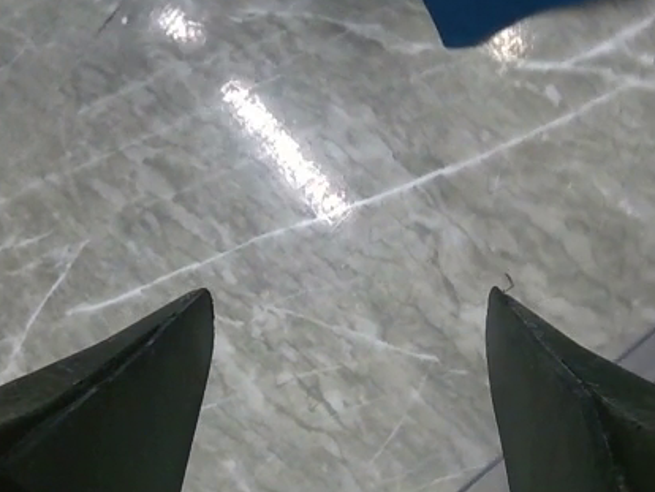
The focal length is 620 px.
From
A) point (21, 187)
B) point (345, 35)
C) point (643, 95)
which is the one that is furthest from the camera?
point (21, 187)

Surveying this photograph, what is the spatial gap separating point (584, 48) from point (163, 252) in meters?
0.239

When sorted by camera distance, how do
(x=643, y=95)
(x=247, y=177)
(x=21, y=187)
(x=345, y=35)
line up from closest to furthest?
1. (x=643, y=95)
2. (x=345, y=35)
3. (x=247, y=177)
4. (x=21, y=187)

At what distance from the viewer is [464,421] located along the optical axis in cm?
29.9

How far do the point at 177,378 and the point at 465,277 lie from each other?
0.624ft

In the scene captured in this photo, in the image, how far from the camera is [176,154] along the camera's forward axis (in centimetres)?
34.2

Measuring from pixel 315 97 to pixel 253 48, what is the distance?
0.043 meters

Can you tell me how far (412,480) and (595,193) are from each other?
16.6 centimetres

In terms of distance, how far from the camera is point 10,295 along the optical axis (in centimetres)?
39.9

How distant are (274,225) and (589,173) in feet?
0.509

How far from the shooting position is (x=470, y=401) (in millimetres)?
297

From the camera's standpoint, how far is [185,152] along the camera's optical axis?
0.339m

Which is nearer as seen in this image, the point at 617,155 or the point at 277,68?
the point at 617,155

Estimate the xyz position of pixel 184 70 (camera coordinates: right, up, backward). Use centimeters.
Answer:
(-7.6, 9.4, -33.4)

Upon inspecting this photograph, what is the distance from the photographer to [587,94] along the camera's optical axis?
0.855ft

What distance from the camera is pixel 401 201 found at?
0.298m

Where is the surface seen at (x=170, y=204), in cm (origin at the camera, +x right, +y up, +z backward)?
(-8.6, 2.3, -34.7)

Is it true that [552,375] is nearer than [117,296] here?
Yes

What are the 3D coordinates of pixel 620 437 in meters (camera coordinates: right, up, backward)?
(0.034, -0.022, -0.070)

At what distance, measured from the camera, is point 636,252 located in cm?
26.1

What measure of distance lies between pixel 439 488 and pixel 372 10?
235 millimetres

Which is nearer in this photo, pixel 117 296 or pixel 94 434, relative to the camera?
pixel 94 434

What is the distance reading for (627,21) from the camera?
0.823 feet
